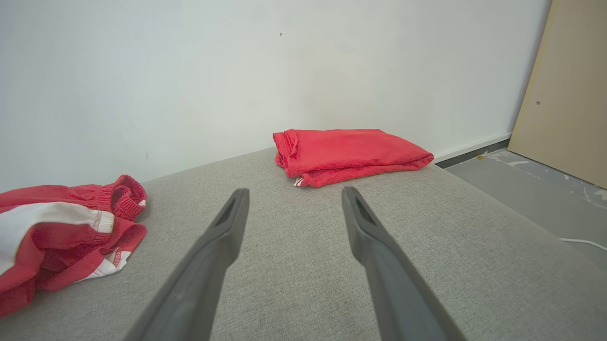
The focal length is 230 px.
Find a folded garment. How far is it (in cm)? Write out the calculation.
Position in the image: (346, 153)
Opposite edges: (275, 158), (434, 158)
Size in the image = 434 - 275 = 159 px
Physical size ≈ 24.2 cm
Distance = focal length · physical size / size in the image = 230 · 24.2 / 159 = 35.0 cm
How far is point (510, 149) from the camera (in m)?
0.900
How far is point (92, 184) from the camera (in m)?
0.287
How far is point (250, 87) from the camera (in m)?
0.552
